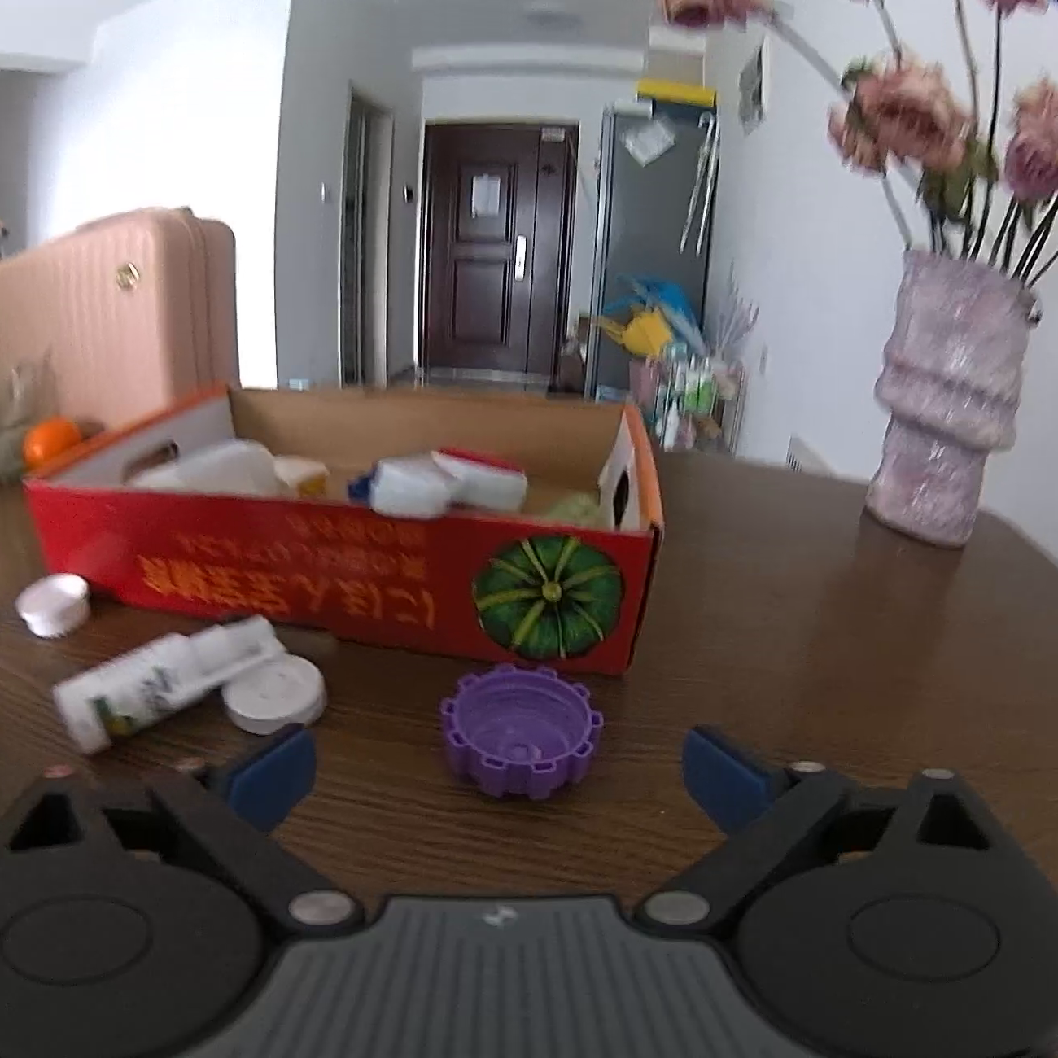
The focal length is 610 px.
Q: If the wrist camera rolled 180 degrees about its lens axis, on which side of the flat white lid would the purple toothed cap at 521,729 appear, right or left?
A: left
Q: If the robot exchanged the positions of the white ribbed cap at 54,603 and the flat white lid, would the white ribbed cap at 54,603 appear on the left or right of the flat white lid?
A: right
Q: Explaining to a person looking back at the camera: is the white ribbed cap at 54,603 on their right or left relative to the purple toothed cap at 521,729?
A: right
